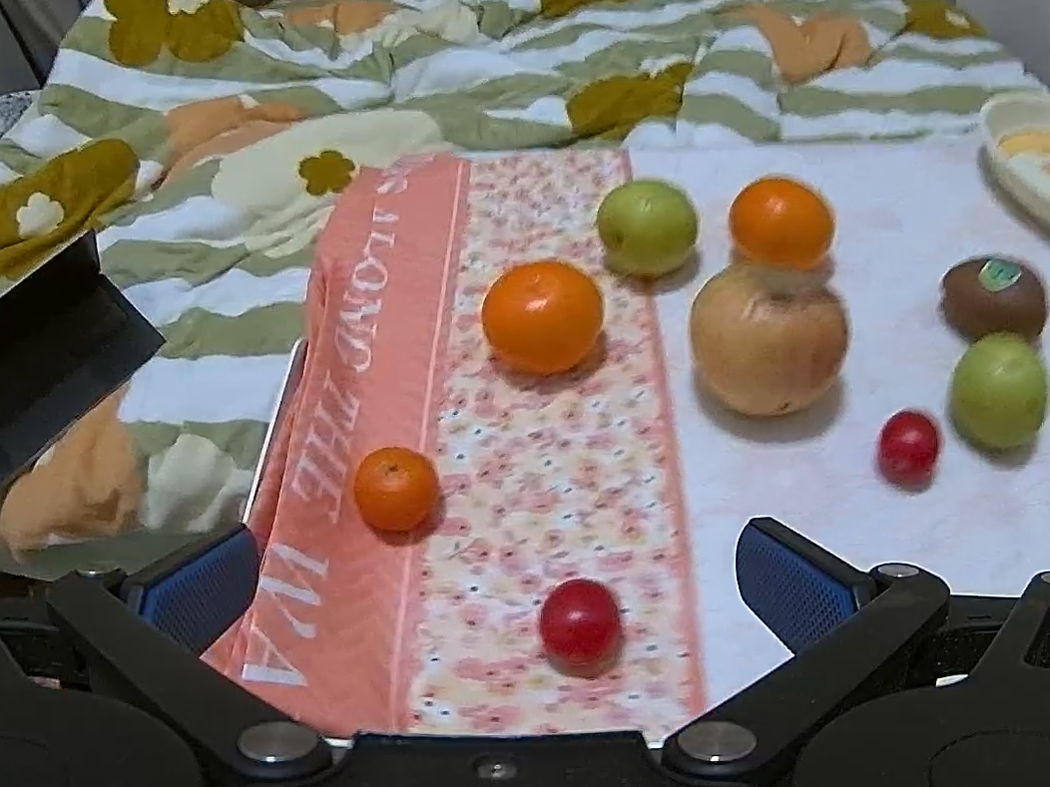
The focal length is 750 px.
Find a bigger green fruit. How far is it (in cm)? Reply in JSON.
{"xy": [1000, 377], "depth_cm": 27.3}
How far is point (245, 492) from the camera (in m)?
0.642
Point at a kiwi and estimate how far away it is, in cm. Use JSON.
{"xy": [989, 291], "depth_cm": 31.9}
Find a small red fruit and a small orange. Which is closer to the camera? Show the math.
Small red fruit: at (911, 440), depth ≈ 28.3 cm
Small orange: at (540, 309), depth ≈ 34.1 cm
Compare the depths: 28.3 < 34.1
Closer: small red fruit
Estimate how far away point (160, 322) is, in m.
0.746
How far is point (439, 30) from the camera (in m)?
1.118
